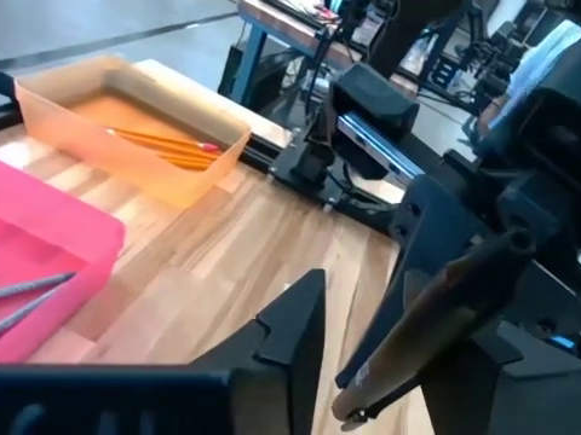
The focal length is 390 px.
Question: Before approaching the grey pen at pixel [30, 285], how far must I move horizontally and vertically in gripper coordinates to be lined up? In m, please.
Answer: Move the gripper 0.295 m to the left and 0.124 m down.

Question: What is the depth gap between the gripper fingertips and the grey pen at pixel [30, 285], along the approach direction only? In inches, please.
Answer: 8.7 in along the approach axis.

